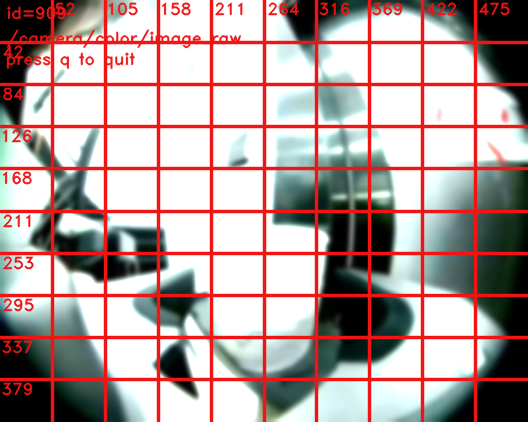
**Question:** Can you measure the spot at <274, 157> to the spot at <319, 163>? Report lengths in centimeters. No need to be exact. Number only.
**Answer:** 7

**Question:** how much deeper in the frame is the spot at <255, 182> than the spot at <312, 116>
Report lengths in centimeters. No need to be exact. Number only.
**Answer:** 14

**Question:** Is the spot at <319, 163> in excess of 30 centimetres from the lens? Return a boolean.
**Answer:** False

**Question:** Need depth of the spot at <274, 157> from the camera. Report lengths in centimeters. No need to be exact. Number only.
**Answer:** 17

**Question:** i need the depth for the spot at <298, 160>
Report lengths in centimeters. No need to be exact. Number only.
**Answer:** 14

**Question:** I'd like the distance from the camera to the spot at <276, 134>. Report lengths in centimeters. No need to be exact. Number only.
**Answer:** 17

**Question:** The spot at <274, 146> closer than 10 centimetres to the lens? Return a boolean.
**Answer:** False

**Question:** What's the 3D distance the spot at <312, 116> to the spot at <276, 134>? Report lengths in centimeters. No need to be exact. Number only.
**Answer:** 6

